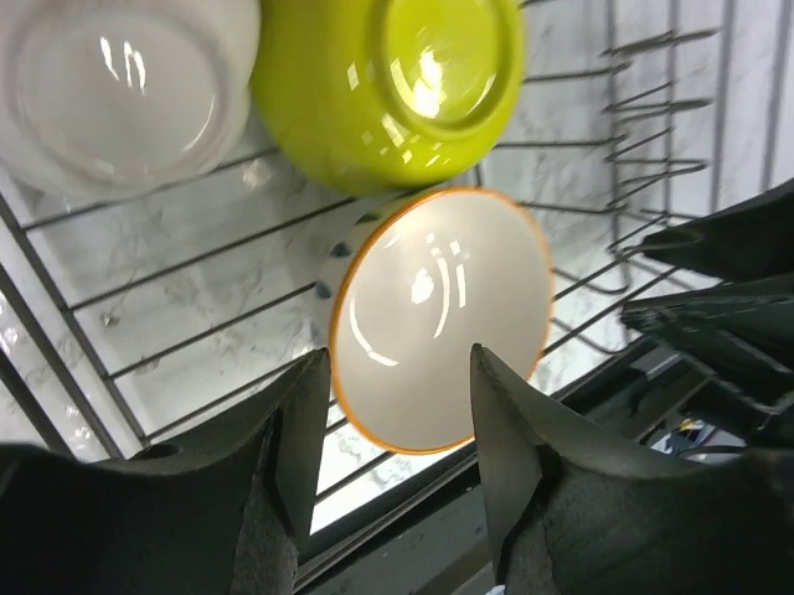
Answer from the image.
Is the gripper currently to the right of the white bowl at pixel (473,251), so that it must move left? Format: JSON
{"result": false}
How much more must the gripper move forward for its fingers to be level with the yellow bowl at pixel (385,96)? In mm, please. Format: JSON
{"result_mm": 66}
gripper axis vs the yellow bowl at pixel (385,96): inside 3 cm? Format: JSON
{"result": false}
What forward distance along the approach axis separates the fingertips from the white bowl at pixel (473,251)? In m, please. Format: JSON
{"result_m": 0.071}
